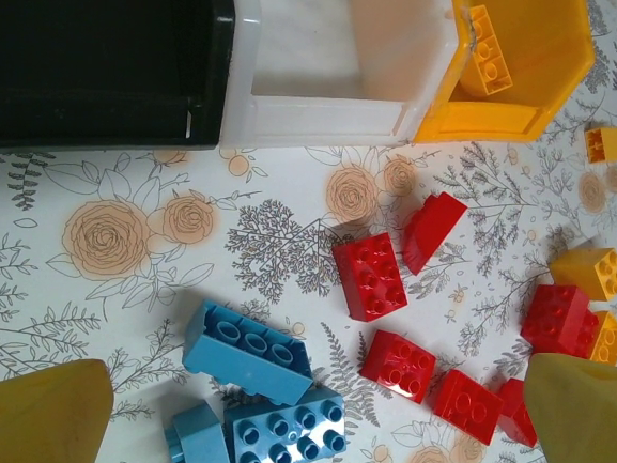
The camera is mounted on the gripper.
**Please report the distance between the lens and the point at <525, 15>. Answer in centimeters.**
29.7

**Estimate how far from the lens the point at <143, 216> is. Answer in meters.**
0.218

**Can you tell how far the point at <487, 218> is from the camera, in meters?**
0.324

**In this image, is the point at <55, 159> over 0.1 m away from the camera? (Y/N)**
Y

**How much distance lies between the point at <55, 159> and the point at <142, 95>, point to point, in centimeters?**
6.3

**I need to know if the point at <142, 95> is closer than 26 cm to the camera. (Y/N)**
Y

